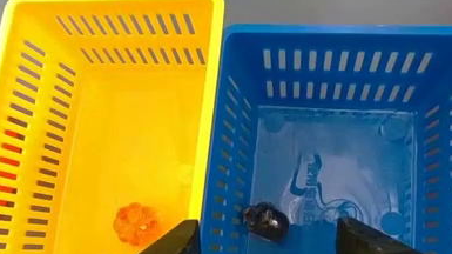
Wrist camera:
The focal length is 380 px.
The approach-axis offset between the TCP and the dark trinket seen at (265, 220) is 75 mm.
The arm's lateral step to align the jaws with the blue basket seen at (356, 191) is 55 mm to the right.
Depth-wise, along the approach, the blue basket seen at (356, 191) lies in front of the fingers by 90 mm.
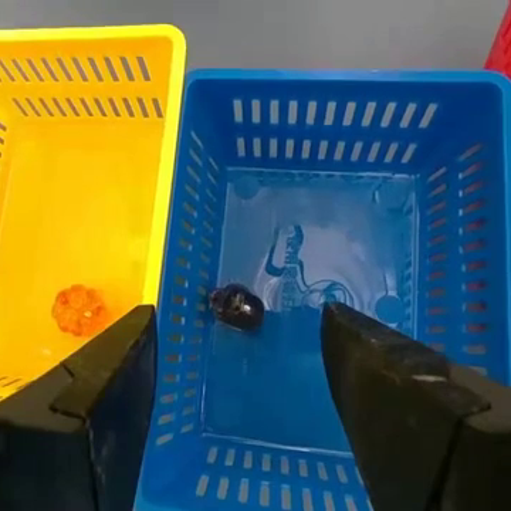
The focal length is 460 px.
The approach-axis offset between the TCP and the dark trinket seen at (237, 307) is 75 mm.
The arm's lateral step to align the jaws with the yellow basket seen at (26, 213) is 94 mm to the left.
Depth-wise, along the approach, the yellow basket seen at (26, 213) lies in front of the fingers by 128 mm.
